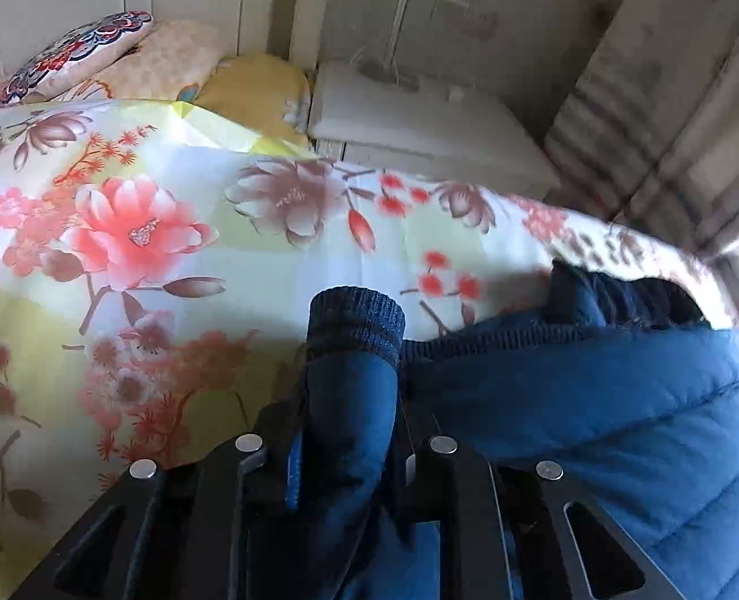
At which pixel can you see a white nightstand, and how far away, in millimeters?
(417, 113), 645 millimeters

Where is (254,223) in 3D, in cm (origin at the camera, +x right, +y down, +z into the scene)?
(-6.6, -4.4, 18.9)

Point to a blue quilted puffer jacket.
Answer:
(626, 429)

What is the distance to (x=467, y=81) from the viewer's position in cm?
82.3

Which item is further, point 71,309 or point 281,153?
point 281,153

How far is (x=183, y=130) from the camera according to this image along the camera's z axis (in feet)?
0.659

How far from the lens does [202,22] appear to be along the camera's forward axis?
56.4 cm

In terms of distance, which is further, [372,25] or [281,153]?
[372,25]

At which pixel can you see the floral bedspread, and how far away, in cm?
[130, 237], 15.2 cm

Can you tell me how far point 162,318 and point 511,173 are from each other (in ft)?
2.236

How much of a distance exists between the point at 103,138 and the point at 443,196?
9.57 inches

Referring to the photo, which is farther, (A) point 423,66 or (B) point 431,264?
(A) point 423,66

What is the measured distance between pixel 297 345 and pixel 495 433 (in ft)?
0.311

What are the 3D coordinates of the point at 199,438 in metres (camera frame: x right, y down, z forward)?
(-0.070, 0.058, 0.123)

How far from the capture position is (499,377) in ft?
0.437

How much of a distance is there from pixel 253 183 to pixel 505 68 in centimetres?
95.3

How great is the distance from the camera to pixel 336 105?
23.45 inches

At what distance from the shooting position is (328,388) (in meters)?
0.092

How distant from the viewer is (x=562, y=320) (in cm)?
16.7

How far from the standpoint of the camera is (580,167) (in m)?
0.680
